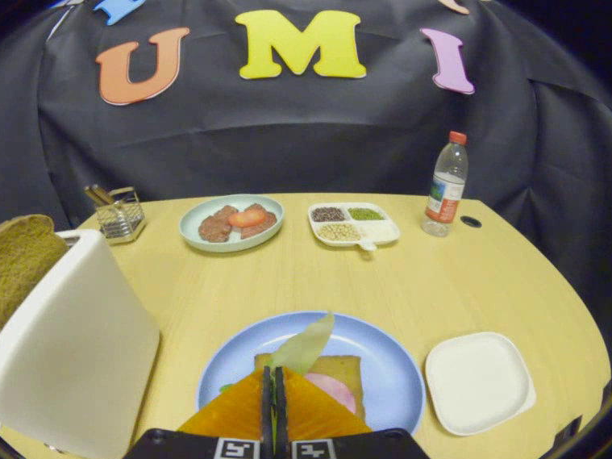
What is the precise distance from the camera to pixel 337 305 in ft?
1.05

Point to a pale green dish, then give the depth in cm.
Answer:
(231,223), 48.7 cm

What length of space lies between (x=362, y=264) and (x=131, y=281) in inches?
15.01

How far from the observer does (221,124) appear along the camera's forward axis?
66.0cm

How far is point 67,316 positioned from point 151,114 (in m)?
0.73

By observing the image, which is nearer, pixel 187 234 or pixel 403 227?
pixel 187 234

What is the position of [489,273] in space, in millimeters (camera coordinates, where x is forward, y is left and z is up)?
(371, -330, -77)

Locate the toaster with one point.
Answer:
(70,356)

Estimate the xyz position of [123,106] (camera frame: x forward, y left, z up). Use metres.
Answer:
(0.551, 0.531, 0.460)

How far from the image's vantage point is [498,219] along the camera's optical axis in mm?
585

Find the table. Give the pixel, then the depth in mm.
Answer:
(276, 284), 358 mm

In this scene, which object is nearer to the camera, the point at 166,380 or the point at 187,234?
the point at 166,380

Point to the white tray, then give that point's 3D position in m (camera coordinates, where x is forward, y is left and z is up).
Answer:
[477, 381], at (0.189, -0.200, -0.181)

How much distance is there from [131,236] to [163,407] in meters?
0.41

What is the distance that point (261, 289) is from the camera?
1.141 feet

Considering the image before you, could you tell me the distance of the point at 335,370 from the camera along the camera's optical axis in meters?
0.20

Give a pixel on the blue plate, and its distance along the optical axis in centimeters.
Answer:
(389, 365), 21.4 centimeters

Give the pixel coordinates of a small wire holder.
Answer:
(119, 213)

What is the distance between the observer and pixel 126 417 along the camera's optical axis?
12.3 cm

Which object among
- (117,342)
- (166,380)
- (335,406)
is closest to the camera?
(335,406)

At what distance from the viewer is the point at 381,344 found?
0.759 ft

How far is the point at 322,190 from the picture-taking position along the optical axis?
2.616 feet

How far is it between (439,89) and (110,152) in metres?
1.06
